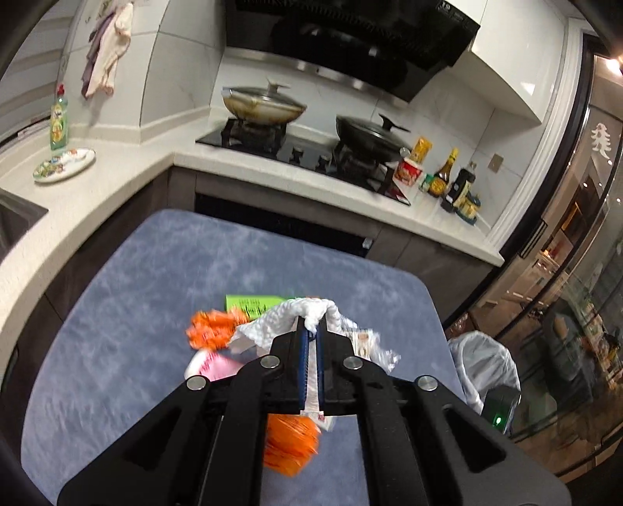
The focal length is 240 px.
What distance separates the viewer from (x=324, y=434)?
0.24 m

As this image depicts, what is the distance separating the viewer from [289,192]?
2.134 ft

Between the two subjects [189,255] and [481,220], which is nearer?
[189,255]

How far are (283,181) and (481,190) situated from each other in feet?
3.46

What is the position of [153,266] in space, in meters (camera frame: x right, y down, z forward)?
(-0.276, 0.024, 0.353)

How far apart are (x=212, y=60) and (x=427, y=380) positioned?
119.8 centimetres

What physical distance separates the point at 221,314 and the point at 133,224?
0.40 meters

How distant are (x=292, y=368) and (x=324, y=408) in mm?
20

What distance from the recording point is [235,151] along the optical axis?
665 millimetres

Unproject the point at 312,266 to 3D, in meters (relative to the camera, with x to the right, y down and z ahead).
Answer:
(0.000, 0.027, 0.481)

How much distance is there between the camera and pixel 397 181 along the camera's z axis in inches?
40.23

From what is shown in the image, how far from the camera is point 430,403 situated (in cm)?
5.7

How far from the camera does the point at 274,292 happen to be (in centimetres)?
40.0

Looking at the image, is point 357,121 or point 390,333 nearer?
point 390,333

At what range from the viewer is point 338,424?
0.823 ft

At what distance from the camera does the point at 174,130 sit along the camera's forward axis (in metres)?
0.69

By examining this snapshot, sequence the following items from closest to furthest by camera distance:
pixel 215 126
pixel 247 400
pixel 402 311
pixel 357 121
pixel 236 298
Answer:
1. pixel 247 400
2. pixel 236 298
3. pixel 402 311
4. pixel 357 121
5. pixel 215 126
